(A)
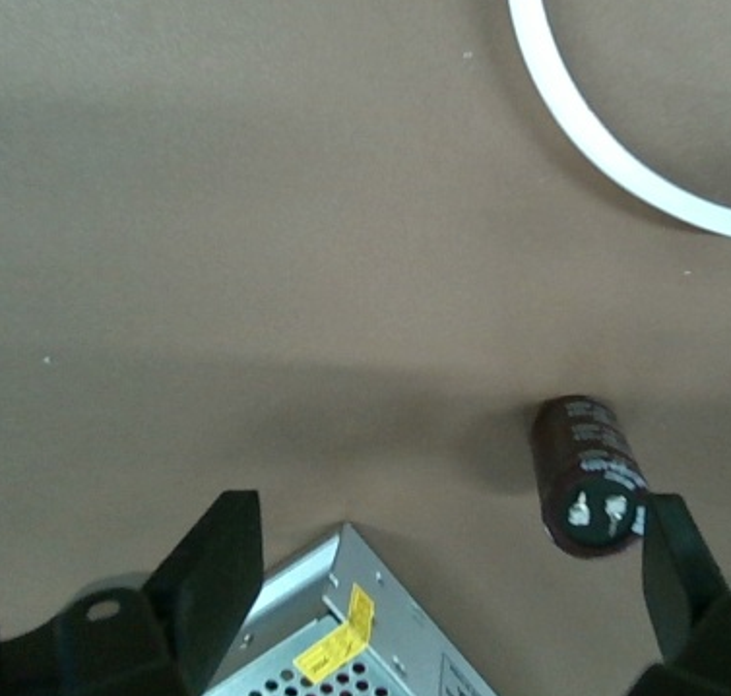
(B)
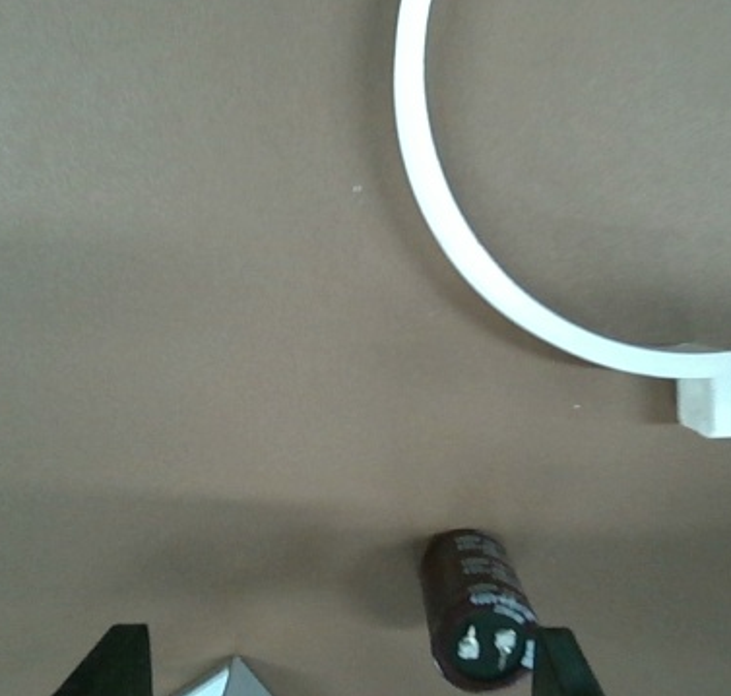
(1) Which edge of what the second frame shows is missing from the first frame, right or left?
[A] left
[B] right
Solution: B
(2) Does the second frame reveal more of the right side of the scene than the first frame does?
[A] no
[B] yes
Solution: B
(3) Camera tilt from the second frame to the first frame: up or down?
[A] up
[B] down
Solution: B
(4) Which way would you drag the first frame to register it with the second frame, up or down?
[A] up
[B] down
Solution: B
